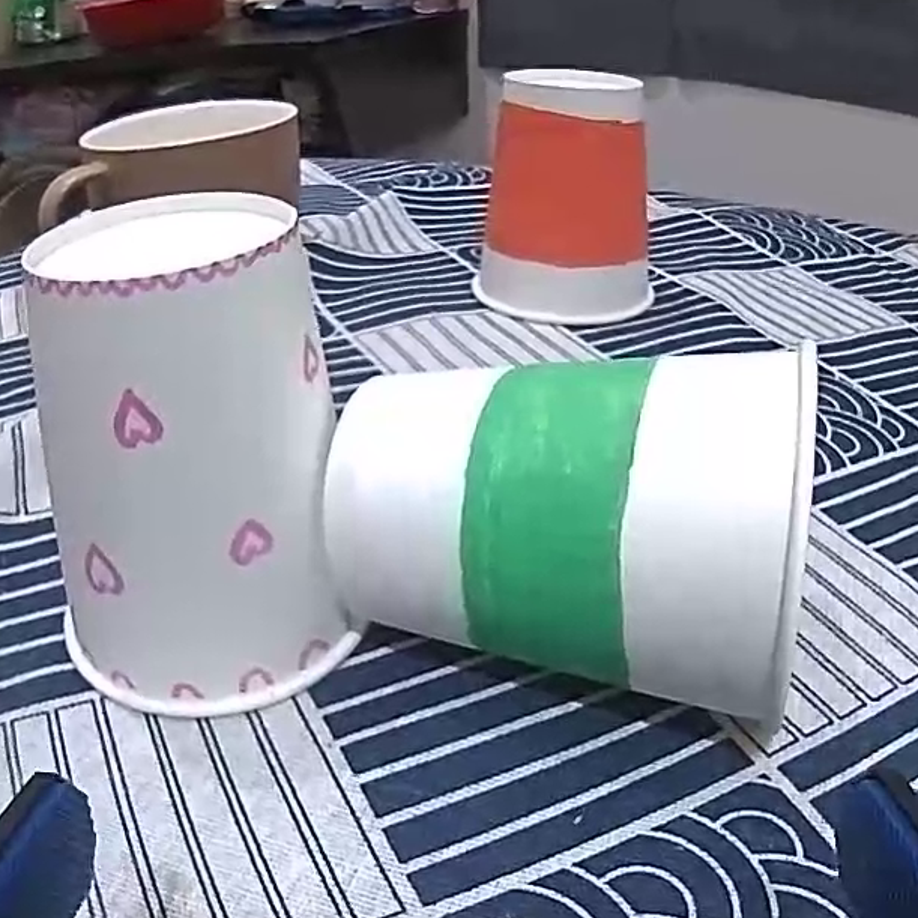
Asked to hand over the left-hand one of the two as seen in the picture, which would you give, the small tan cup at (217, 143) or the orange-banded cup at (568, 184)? the small tan cup
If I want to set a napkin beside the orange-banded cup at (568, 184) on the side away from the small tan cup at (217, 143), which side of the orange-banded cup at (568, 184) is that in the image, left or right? right
